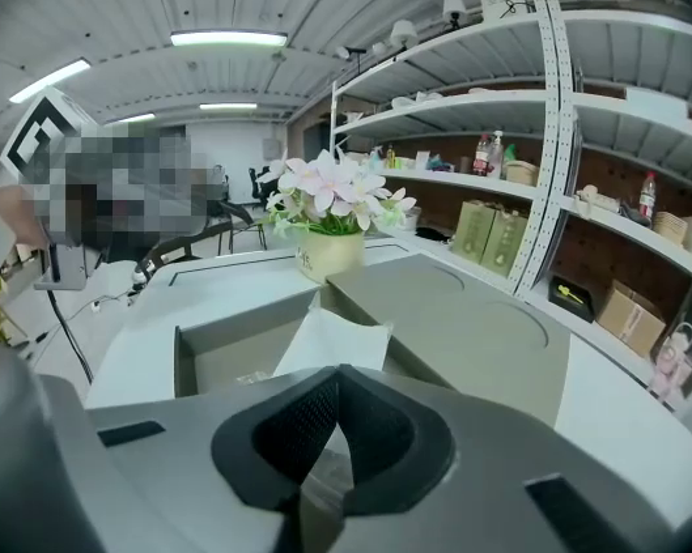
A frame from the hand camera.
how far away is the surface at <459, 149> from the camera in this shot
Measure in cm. 134.4 centimeters
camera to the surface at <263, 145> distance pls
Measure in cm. 477.1 centimeters
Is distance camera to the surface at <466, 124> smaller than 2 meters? Yes
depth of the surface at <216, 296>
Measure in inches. 9.9 inches
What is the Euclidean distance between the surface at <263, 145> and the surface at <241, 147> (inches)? 25.0 inches
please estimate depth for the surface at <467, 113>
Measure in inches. 33.1 inches
